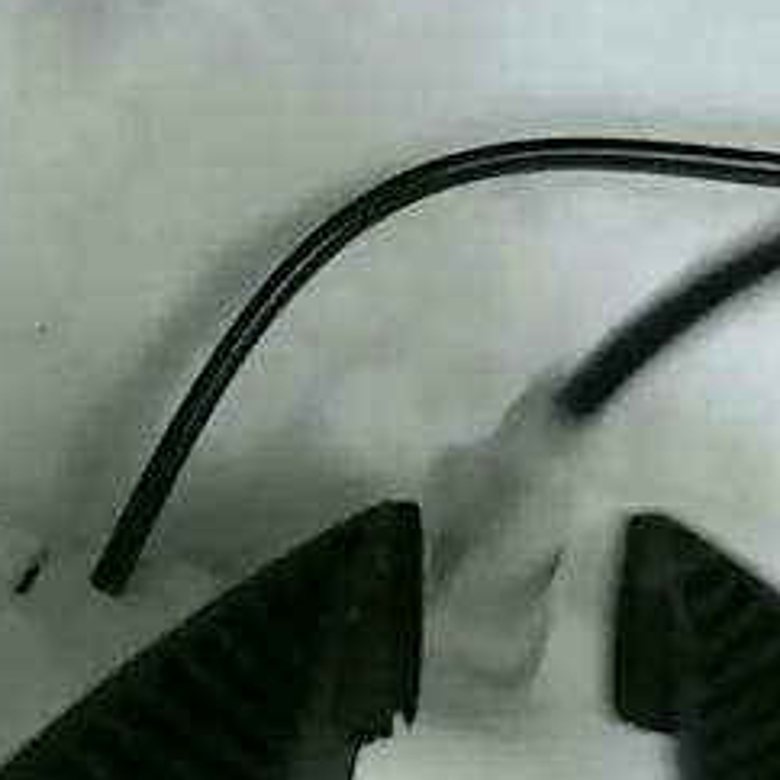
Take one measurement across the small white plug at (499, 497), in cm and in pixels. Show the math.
True span ~ 3.3 cm
Endpoints: (463, 676), (519, 398)
Span in the image = sqrt((519 - 463)**2 + (676 - 398)**2) = 284 px
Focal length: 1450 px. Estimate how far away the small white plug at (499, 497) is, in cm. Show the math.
Depth = focal length * true span / span in the image = 1450 * 3.3 / 284 = 16.8 cm
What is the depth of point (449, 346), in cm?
17.2
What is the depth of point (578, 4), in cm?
18.4
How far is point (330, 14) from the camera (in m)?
0.180
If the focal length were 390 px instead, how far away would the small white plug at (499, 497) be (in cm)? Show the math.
Depth = focal length * true span / span in the image = 390 * 3.3 / 284 = 4.5 cm
